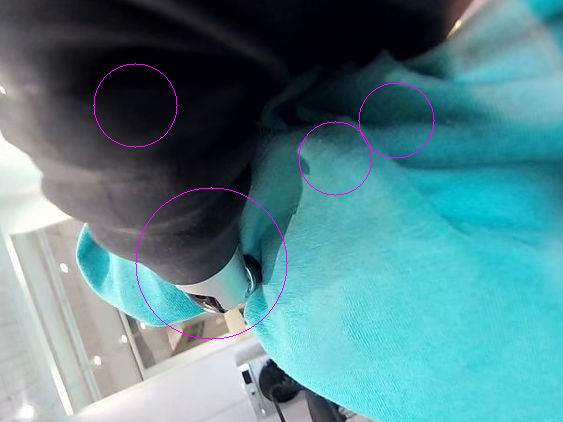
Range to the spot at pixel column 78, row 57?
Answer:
about 3.8 cm
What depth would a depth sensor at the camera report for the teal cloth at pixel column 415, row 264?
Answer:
about 8.1 cm
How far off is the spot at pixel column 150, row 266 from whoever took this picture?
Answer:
about 7.1 cm
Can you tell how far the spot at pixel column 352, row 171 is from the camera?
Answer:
about 7.6 cm
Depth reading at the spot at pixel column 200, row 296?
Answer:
about 8.6 cm
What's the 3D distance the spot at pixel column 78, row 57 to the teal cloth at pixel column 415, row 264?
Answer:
about 8.7 cm
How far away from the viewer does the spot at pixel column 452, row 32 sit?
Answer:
about 8.0 cm
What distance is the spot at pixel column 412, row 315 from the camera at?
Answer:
about 8.5 cm
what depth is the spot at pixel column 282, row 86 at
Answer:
about 7.0 cm
